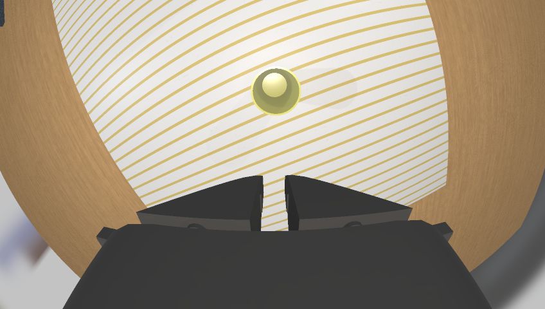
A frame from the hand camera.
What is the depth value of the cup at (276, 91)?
Around 407 millimeters

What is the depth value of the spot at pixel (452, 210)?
Around 1450 millimeters

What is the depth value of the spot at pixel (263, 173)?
Around 492 millimeters

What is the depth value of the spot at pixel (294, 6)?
Around 336 millimeters

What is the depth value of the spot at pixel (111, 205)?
Around 1335 millimeters

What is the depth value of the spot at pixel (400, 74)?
Around 390 millimeters

